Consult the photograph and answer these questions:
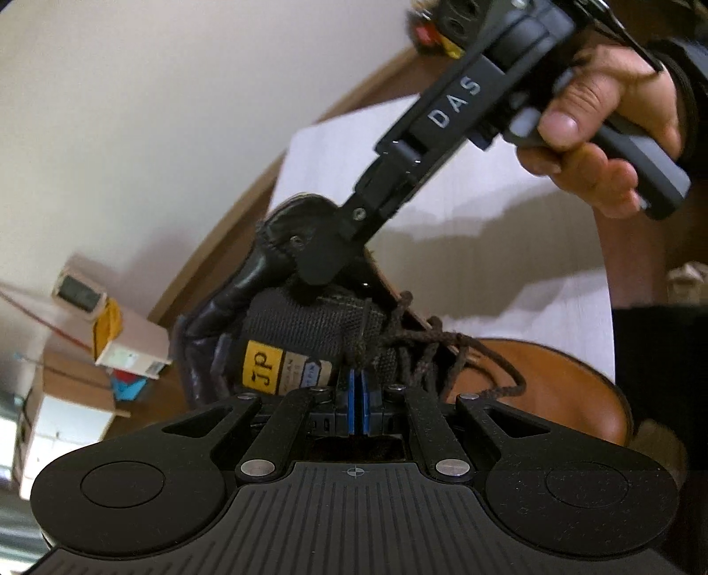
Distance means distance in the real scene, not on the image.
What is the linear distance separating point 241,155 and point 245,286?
1538 millimetres

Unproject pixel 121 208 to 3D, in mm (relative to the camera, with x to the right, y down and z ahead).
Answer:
(-1055, -379, 1213)

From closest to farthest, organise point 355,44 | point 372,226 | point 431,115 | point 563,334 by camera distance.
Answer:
point 431,115
point 372,226
point 563,334
point 355,44

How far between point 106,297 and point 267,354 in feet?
5.46

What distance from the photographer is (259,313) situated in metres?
0.15

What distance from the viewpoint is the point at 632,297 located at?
0.75 metres

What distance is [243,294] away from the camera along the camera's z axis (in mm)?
167

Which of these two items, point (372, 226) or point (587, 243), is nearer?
point (372, 226)

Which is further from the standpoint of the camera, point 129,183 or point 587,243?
point 129,183

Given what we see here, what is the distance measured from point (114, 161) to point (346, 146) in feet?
4.11

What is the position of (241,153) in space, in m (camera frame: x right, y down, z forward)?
(-0.540, -0.673, 1.457)

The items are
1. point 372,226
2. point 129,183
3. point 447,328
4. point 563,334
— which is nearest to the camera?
point 372,226

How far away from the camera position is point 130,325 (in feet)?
4.42

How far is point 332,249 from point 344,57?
176.1 cm

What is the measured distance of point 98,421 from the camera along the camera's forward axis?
1.33m

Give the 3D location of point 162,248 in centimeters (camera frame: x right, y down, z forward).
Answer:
(-95.6, -21.8, 147.3)

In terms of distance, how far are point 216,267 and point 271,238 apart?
1576 mm

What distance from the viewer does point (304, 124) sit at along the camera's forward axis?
5.137 ft

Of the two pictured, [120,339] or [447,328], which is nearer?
[447,328]

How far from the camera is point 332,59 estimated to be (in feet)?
4.60

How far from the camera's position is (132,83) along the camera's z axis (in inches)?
36.56

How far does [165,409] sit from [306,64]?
72.89 inches

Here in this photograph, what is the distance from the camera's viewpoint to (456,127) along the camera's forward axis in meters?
0.11
